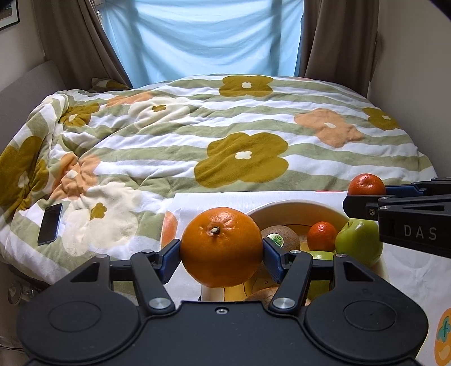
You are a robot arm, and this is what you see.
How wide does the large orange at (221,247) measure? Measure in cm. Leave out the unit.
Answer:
5.2
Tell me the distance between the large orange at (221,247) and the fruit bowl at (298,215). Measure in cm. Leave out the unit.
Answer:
14.1
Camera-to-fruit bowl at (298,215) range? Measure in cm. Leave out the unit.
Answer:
23.0
